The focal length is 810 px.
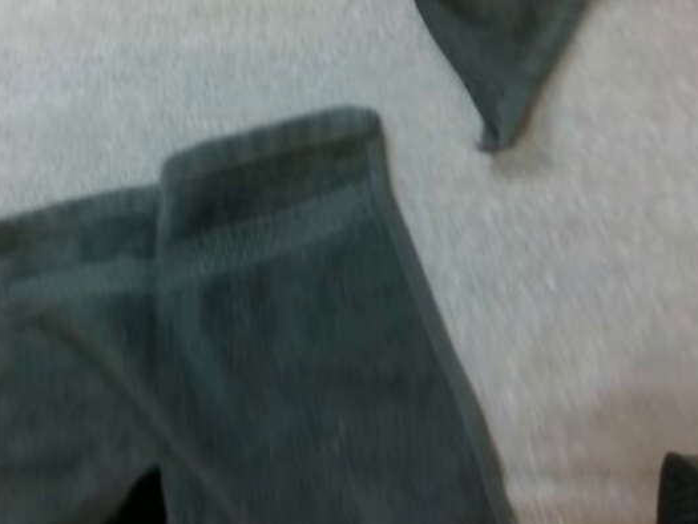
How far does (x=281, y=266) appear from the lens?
1.382ft

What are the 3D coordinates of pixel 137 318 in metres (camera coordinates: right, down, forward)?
(-0.113, 0.030, 0.438)

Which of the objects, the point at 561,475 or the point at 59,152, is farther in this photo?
the point at 59,152

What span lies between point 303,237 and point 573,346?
0.15m

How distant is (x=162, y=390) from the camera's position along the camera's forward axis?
41.8cm

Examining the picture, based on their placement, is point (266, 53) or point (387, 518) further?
point (266, 53)

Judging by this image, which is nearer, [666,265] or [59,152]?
[666,265]

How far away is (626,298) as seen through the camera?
36.6 centimetres

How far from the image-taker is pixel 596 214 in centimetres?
38.2

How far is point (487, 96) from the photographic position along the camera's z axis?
0.41 m

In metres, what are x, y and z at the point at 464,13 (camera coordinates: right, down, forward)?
(0.059, -0.127, 0.419)

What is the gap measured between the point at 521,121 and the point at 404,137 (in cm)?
6.0

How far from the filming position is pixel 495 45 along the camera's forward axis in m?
0.41

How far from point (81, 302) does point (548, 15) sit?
28.9 cm

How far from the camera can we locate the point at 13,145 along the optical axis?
0.51m

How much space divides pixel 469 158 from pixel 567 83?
0.198ft

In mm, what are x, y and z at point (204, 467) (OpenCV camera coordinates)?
(-71, 101, 397)

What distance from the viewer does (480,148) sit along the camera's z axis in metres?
0.41

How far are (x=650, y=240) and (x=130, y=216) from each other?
0.28 metres

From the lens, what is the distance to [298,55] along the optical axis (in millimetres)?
462

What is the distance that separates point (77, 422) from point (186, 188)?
0.14 metres
